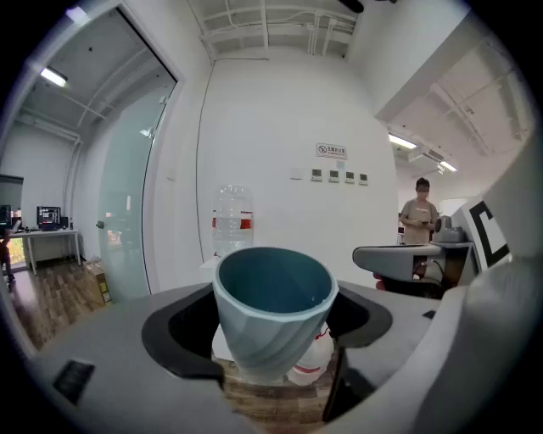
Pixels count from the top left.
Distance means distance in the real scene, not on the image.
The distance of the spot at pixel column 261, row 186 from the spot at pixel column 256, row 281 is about 89.7 centimetres.
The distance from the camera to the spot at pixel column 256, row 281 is 10.0 centimetres.
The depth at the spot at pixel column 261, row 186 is 94.8 centimetres.
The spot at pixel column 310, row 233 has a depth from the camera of 93.8 centimetres.
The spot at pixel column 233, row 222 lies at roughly 70.9 centimetres from the camera.
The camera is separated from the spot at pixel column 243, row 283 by 9.4 centimetres.
